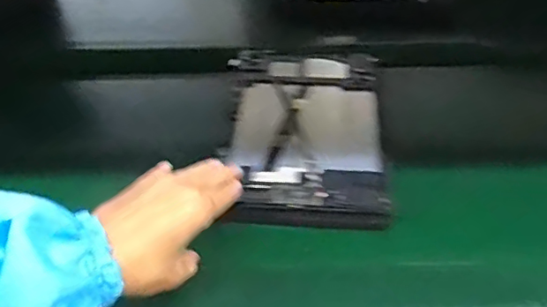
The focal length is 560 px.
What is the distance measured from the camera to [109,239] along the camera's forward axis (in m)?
0.346

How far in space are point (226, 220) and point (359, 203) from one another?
112 millimetres

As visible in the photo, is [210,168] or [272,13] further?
[272,13]

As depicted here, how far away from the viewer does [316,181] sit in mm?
481

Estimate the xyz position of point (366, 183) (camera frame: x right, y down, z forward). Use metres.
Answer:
(0.079, 0.026, 0.478)

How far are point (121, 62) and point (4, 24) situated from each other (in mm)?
186

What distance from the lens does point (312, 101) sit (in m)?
0.573

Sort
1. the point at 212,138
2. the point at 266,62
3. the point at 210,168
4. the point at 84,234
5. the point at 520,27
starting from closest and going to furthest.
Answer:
the point at 84,234 < the point at 210,168 < the point at 212,138 < the point at 266,62 < the point at 520,27

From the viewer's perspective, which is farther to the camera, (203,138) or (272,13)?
(272,13)

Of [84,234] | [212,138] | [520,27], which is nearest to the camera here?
[84,234]

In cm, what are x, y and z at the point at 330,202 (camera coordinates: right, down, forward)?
(4.7, 4.0, 46.2)

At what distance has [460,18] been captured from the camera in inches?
29.43

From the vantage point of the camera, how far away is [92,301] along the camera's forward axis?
1.066ft

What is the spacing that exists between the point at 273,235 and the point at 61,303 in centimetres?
20.5

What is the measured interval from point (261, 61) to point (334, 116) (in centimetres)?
12.2

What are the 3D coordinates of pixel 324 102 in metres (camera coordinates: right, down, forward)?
(0.051, -0.051, 0.570)

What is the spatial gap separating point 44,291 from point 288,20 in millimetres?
594

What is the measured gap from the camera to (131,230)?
0.358 m

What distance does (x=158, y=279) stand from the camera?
36.8cm

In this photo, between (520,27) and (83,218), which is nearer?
(83,218)

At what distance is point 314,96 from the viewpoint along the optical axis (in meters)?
0.578

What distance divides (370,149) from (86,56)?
381 millimetres

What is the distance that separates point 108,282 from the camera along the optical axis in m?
0.334
